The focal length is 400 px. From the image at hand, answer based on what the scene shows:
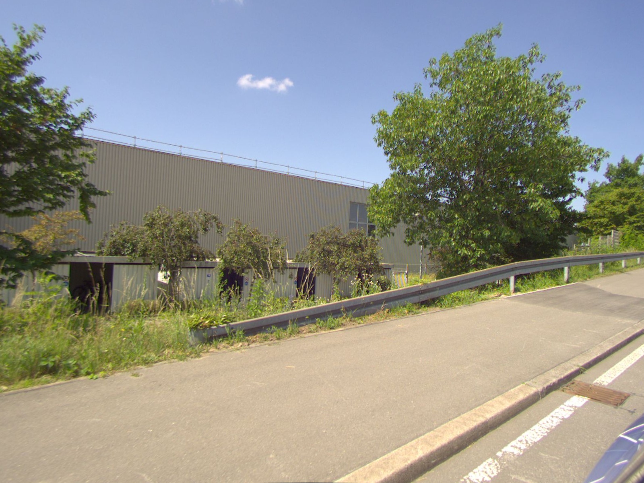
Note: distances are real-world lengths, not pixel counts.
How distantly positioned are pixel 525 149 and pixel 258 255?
10762mm

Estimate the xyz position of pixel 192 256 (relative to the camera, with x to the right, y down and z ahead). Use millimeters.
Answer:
(-6316, 699, 19330)

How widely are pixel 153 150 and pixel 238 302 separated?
1211 cm

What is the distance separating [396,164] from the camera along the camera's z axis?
53.3 feet

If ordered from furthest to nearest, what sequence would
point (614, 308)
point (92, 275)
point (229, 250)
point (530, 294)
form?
point (92, 275) > point (229, 250) > point (530, 294) > point (614, 308)

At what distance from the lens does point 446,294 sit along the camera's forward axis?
8128 millimetres

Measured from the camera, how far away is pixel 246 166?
31.0 metres

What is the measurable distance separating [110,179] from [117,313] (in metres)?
11.9

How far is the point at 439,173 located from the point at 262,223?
17.6m

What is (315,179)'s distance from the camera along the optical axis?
35486mm

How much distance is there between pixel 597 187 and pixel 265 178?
40.5 meters

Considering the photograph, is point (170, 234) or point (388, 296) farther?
point (170, 234)

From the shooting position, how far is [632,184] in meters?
44.9

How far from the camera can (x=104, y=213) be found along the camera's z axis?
2477 cm

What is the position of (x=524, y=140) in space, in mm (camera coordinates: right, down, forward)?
(9461, -4541, 18952)

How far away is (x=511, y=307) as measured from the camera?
7572 mm

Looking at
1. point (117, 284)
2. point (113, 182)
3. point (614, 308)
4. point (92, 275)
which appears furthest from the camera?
point (113, 182)

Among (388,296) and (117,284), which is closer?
(388,296)

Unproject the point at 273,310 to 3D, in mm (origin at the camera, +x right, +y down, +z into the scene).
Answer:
(-2487, 3382, 20494)

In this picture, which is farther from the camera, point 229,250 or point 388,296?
point 229,250

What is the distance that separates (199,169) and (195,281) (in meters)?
12.2

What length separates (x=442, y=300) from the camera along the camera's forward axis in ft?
25.4

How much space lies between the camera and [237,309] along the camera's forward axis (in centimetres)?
2026
